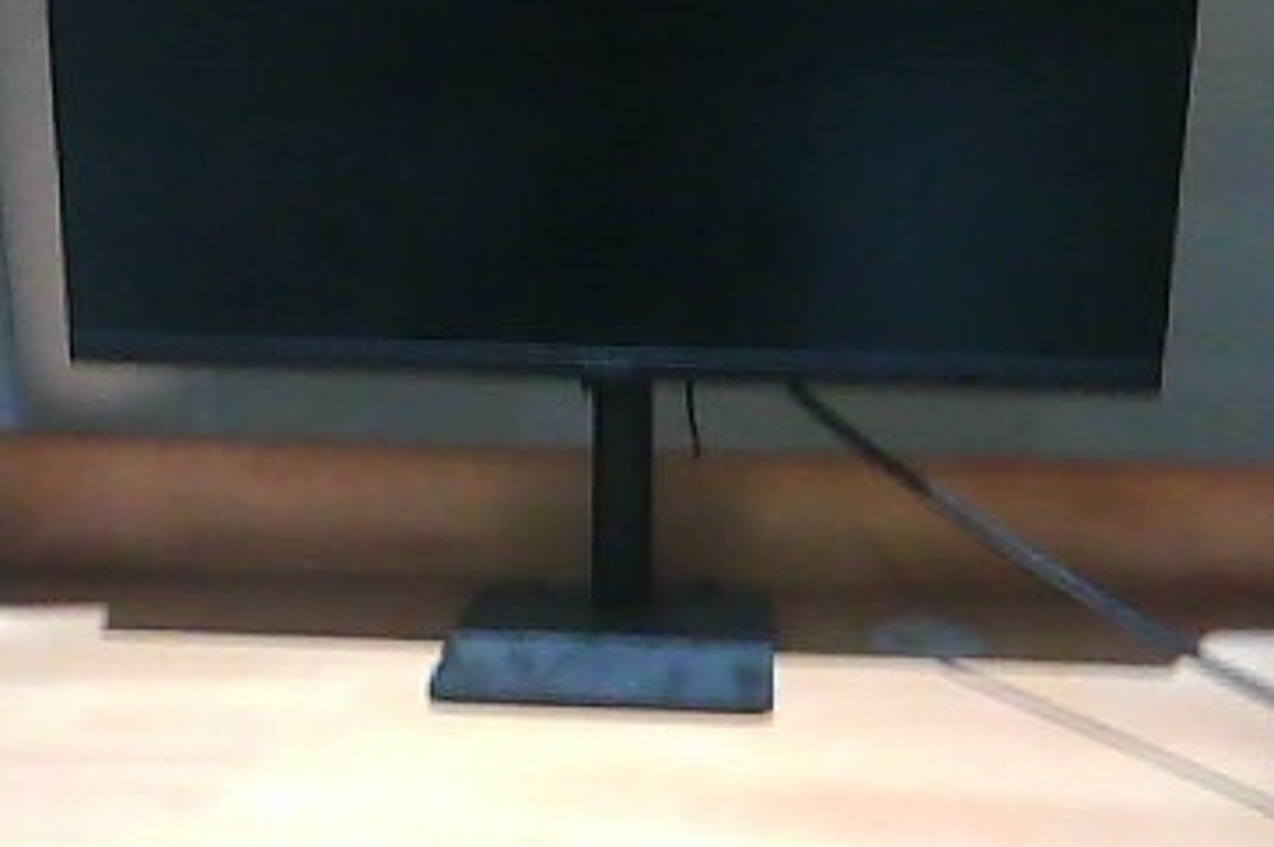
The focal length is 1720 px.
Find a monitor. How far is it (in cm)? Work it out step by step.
Position in the image: (617, 96)
Edge pixels: (64, 262), (1170, 262)
Size in pixels = 1170 - 64 = 1106 px
Actual size ~ 53.1 cm
Depth = focal length * actual size / size in pixels = 1720 * 53.1 / 1106 = 82.6 cm
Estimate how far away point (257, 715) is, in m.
0.835
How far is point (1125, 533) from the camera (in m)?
1.046
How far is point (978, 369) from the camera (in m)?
0.847
